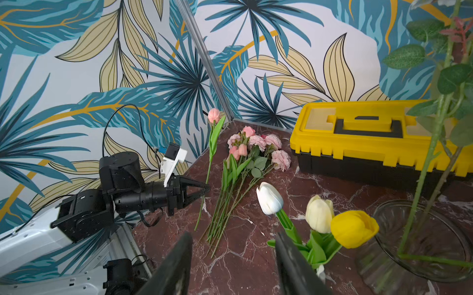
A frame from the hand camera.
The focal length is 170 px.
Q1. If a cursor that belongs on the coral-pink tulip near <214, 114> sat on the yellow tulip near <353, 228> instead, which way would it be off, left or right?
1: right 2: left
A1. 1

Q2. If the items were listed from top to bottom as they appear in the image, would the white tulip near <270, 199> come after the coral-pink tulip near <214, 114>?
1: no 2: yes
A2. 2

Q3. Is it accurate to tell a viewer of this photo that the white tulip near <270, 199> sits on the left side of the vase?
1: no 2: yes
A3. 2

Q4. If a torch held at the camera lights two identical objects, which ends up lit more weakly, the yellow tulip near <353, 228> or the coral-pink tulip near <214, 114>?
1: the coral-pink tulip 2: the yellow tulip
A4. 1

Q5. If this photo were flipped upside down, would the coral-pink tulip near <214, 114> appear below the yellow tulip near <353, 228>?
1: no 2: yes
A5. 2

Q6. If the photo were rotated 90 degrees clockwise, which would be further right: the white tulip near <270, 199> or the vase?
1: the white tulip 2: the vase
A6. 1

